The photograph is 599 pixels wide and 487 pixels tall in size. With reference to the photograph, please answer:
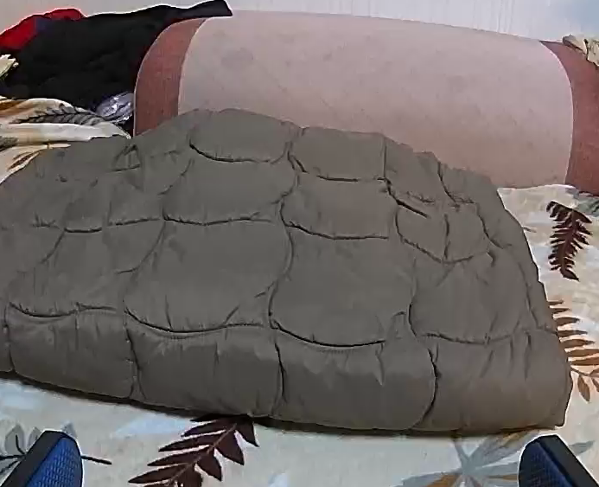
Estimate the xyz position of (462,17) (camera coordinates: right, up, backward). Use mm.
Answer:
(319, 449, -948)

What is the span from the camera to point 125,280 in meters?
0.35

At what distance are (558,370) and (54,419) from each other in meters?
0.35

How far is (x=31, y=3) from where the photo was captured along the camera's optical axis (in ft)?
3.40

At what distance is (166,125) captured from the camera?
1.692 ft

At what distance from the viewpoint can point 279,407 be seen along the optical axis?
0.33m

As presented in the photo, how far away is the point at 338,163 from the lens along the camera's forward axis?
483 mm

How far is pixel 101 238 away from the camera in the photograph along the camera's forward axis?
0.38 m

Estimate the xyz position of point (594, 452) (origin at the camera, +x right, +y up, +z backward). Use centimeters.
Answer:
(21.2, -14.6, -31.8)

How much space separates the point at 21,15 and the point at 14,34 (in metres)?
0.13

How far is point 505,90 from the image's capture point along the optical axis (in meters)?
0.75

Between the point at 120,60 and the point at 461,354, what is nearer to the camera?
the point at 461,354

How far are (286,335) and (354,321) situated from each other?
0.151 feet

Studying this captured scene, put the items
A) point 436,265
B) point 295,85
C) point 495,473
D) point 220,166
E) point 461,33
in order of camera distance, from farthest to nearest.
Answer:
1. point 461,33
2. point 295,85
3. point 220,166
4. point 436,265
5. point 495,473

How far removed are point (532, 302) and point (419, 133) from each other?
17.68 inches

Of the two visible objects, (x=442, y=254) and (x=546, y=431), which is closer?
(x=546, y=431)

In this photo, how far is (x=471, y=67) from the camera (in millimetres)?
770
